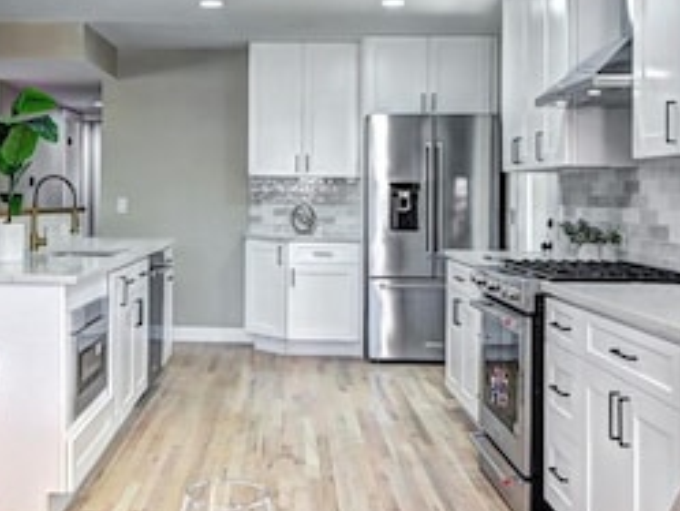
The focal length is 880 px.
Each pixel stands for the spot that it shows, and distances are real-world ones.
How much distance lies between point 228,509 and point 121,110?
21.2 feet

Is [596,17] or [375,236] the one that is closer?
[596,17]

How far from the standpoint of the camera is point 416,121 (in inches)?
247

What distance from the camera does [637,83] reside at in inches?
127

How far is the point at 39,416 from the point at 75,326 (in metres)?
0.35

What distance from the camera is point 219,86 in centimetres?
699

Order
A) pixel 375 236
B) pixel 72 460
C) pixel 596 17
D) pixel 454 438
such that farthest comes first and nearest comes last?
pixel 375 236 → pixel 454 438 → pixel 596 17 → pixel 72 460

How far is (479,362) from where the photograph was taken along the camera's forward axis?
4.30 meters

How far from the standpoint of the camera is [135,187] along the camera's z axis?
23.0ft

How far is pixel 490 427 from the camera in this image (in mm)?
4045

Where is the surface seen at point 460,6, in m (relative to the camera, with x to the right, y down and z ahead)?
(0.74, -1.55, 5.49)

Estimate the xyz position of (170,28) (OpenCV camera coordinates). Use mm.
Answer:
(-1192, -1593, 5985)

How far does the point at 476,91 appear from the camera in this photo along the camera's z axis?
21.0ft

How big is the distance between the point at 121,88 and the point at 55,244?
7.64ft

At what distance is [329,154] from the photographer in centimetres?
658

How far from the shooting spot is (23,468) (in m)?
3.20

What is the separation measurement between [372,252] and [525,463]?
2.92m

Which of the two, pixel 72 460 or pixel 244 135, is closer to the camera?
pixel 72 460

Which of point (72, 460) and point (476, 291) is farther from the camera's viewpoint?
point (476, 291)

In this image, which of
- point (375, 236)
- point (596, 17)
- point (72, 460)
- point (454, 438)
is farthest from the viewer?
point (375, 236)

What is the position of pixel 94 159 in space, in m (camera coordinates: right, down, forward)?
(-2.77, -1.08, 9.64)

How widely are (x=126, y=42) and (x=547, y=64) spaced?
358 cm

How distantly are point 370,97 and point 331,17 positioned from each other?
32.3 inches
